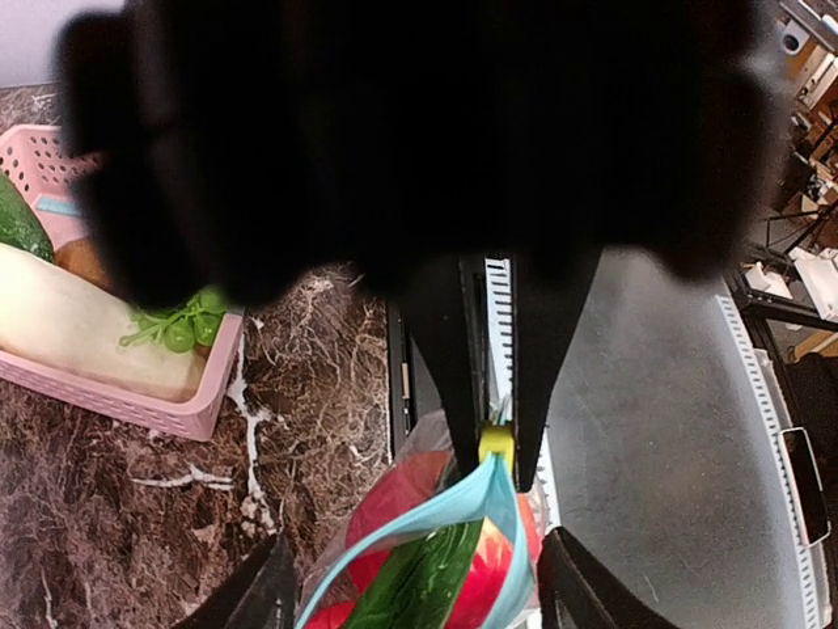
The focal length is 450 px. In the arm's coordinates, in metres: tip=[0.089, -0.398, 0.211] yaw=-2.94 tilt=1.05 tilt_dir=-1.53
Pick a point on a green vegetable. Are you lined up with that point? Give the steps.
Green vegetable: pixel (21, 229)
Going straight down, the gripper lands at: (401, 559)
Offset right in the picture ≈ -0.250 m
Offset up in the picture ≈ 0.170 m
Picture right, in the arm's axes = (cos(yaw), sin(yaw)) = (cos(-2.94), sin(-2.94)) = (-0.980, -0.200)
Picture up, in the arm's axes = (-sin(yaw), cos(yaw)) = (0.200, -0.980)
Move = offset right × picture right + offset up × picture up = -0.250 × (-0.980, -0.200) + 0.170 × (0.200, -0.980) = (0.279, -0.117) m
New position = tip + move = (0.089, -0.398) + (0.279, -0.117) = (0.368, -0.515) m
Length of the move = √(0.279² + (-0.117)²) = 0.303 m
Lined up (within 0.02 m)? 0.303 ≥ 0.02, so no
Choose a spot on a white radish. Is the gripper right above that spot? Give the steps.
White radish: pixel (62, 324)
Going straight down, the gripper lands at: (401, 559)
Offset right in the picture ≈ -0.179 m
Offset up in the picture ≈ 0.106 m
Picture right, in the arm's axes = (cos(yaw), sin(yaw)) = (cos(-2.94), sin(-2.94)) = (-0.980, -0.200)
Picture up, in the arm's axes = (-sin(yaw), cos(yaw)) = (0.200, -0.980)
Move = offset right × picture right + offset up × picture up = -0.179 × (-0.980, -0.200) + 0.106 × (0.200, -0.980) = (0.197, -0.068) m
New position = tip + move = (0.089, -0.398) + (0.197, -0.068) = (0.286, -0.466) m
Length of the move = √(0.197² + (-0.068)²) = 0.208 m
Lined up (within 0.02 m)? 0.208 ≥ 0.02, so no
